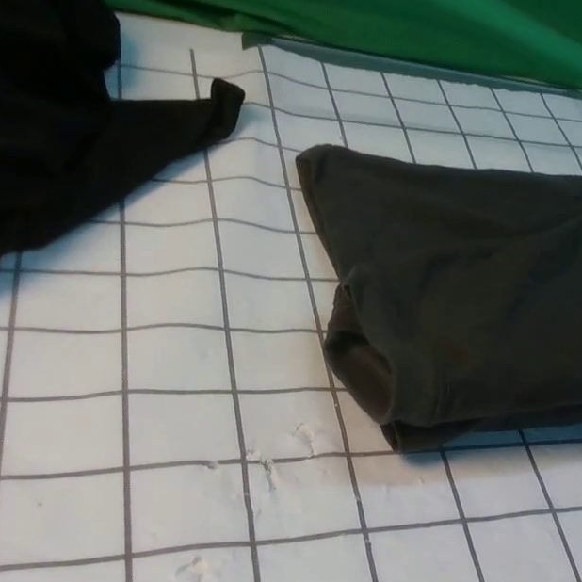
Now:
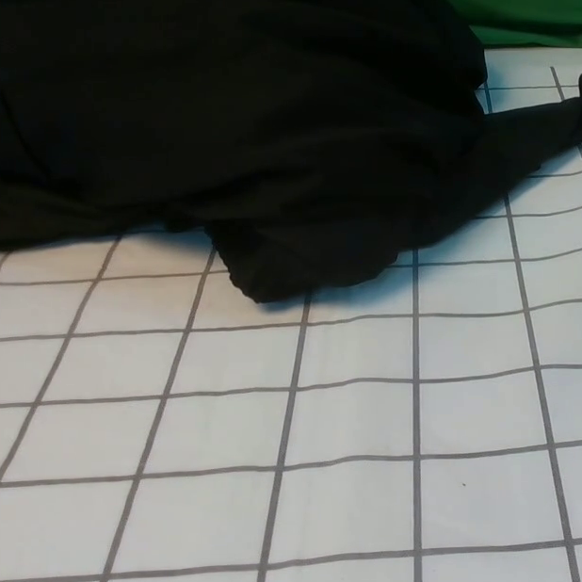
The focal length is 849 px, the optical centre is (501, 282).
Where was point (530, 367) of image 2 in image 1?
[118, 391]
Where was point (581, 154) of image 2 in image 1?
[205, 161]
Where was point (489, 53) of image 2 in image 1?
[126, 22]
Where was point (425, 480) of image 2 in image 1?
[2, 501]
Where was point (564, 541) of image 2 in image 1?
[124, 555]
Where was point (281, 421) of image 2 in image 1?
out of view
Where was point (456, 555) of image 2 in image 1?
[23, 570]
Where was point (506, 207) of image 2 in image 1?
[120, 213]
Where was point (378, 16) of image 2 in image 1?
out of view
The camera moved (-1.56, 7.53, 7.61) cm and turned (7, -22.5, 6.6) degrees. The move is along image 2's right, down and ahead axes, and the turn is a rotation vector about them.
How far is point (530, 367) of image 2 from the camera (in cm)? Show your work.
Same point in image 1: (118, 391)
Lens distortion: small
Corrected for the turn = (118, 391) rotated by (-7, 22.5, -6.6) degrees = (489, 508)
Disparity in y = 508 - 367 = 141 px
Pixels from centre = 508 - 282 = 226 px
Depth = (focal length * move down - pixels from centre * move ahead) / disparity = (849 * 7.53 - 226 * 7.61) / 141 = (6392.97 - 1719.86) / 141 = 4673.11 / 141 = 33.1 cm
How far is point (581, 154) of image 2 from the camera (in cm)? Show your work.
Same point in image 1: (205, 161)
Lens distortion: small
Corrected for the turn = (205, 161) rotated by (-7, 22.5, -6.6) degrees = (545, 284)
Disparity in y = 284 - 154 = 130 px
Pixels from centre = 284 - 282 = 2 px
Depth = (focal length * move down - pixels from centre * move ahead) / disparity = (849 * 7.53 - 2 * 7.61) / 130 = (6392.97 - 15.22) / 130 = 6377.75 / 130 = 49.1 cm
